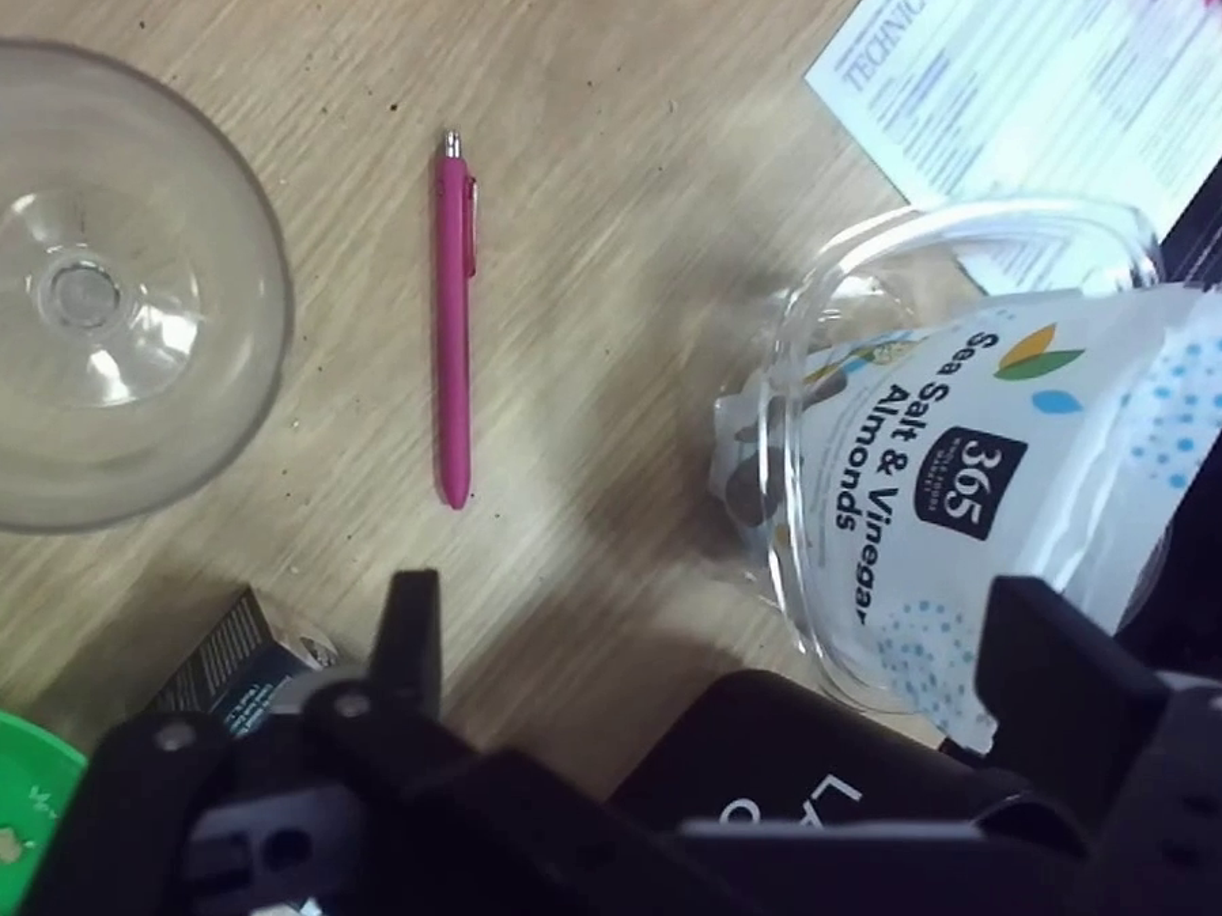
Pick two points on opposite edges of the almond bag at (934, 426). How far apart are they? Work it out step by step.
True size ≈ 15.6 cm
Edge pixels: (805, 358), (1155, 544)
Apparent size = √((1155 - 805)² + (544 - 358)²) = 396 px
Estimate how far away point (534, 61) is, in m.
0.387
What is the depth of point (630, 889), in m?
0.080
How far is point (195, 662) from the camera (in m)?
0.359
